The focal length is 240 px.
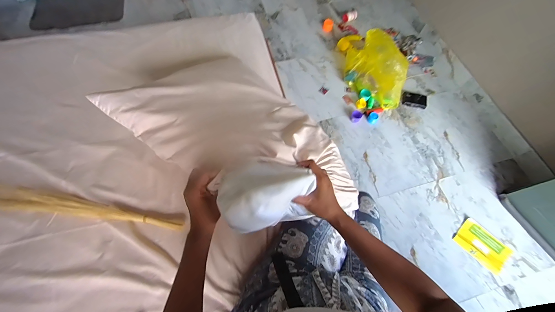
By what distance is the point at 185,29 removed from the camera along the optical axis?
906 millimetres

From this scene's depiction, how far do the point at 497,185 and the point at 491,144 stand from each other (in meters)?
0.219

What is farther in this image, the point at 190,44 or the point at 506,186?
the point at 506,186

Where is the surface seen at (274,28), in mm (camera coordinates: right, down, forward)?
(-20, -850, 1573)

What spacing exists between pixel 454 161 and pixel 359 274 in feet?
3.207

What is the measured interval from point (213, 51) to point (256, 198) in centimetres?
67.5

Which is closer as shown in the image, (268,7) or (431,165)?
(431,165)

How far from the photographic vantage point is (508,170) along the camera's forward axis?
1155 millimetres

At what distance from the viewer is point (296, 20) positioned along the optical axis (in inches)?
63.20

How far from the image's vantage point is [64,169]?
0.630 metres

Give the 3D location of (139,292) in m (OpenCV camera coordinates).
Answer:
(-0.304, 0.302, 0.521)

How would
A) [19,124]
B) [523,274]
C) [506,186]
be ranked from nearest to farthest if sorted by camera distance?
[19,124]
[523,274]
[506,186]

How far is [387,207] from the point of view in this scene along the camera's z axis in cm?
109.8

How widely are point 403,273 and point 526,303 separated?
0.996m

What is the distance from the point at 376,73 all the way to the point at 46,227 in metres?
1.427

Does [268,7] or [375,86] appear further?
[268,7]

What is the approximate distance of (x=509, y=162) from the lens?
1164mm

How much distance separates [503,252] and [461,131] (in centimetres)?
59.1

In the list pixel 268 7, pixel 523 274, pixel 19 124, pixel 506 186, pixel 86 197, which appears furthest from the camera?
pixel 268 7

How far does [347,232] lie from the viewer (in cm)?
42.9

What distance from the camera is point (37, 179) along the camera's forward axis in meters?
0.614

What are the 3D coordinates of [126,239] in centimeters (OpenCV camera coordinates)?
(-36.3, 20.1, 56.7)

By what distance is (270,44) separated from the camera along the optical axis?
154.2cm
